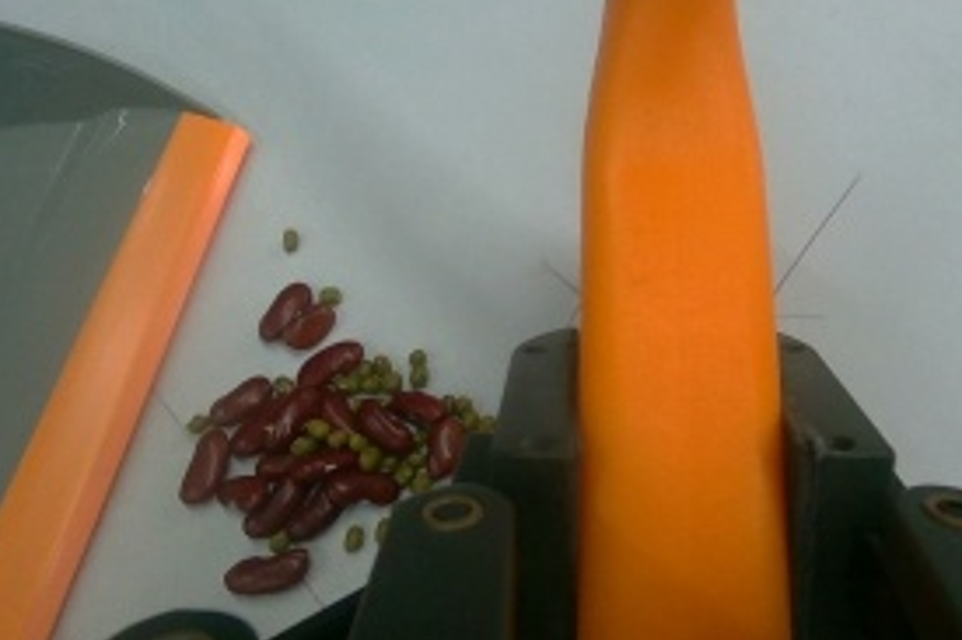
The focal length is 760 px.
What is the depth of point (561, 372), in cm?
9.7
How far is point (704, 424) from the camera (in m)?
0.08
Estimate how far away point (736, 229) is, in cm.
9.2
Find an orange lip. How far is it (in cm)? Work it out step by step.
Location: (75, 438)
Edge pixels: (32, 434), (118, 473)
Size in the image = sqrt((118 - 32)^2 + (473 - 434)^2) = 94 px
Physical size: about 2.0 cm
Depth = focal length * physical size / size in the image = 760 * 2.0 / 94 = 16.2 cm
